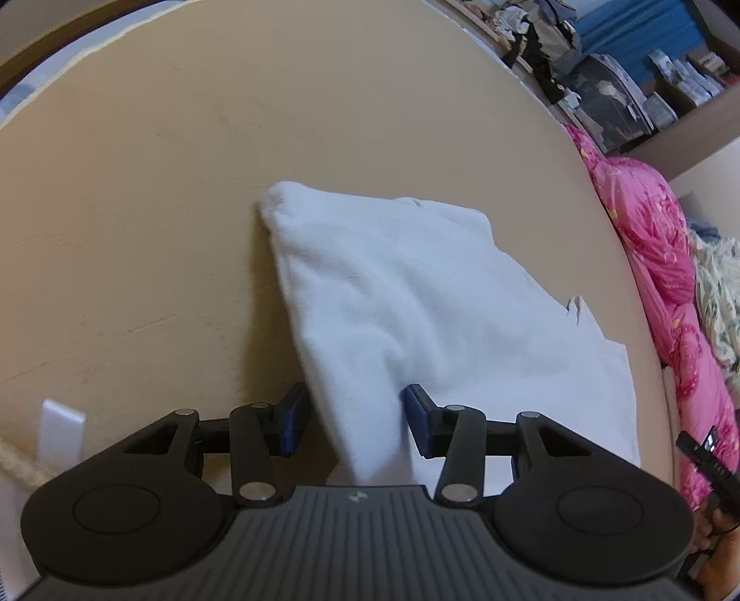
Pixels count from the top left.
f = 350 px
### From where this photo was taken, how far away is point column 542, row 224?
474 mm, roughly.

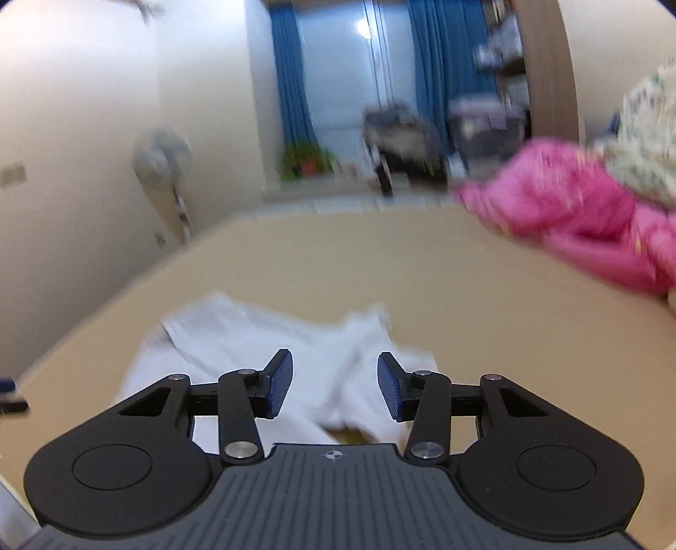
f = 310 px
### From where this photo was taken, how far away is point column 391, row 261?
915 mm, roughly.

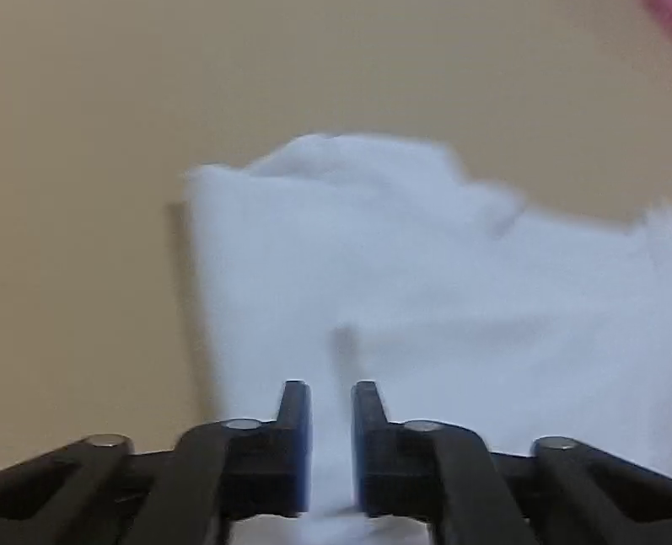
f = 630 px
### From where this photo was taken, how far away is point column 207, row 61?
406 mm, roughly.

